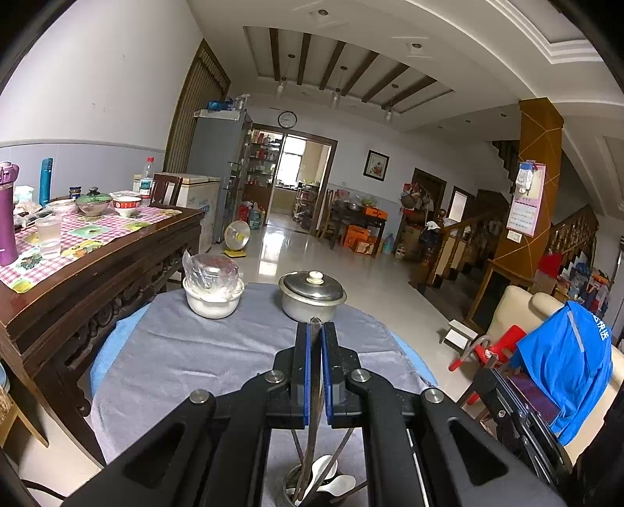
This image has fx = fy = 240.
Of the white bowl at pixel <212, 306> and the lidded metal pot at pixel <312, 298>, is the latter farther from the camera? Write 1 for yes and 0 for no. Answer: 1
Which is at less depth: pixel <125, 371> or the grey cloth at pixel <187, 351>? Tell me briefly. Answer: Closer: pixel <125, 371>
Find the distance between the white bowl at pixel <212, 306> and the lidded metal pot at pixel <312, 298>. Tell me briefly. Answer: About 283 millimeters apart.
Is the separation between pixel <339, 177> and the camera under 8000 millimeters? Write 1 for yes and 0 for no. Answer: 1
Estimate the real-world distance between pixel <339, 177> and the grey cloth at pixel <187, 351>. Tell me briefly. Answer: Somewhere around 4697 millimeters.
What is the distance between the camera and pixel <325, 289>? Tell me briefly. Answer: Close to 731 millimeters.
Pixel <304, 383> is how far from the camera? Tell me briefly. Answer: I'd say 77 millimeters.
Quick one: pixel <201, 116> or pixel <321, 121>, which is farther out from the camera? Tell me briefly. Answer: Pixel <321, 121>, by depth.
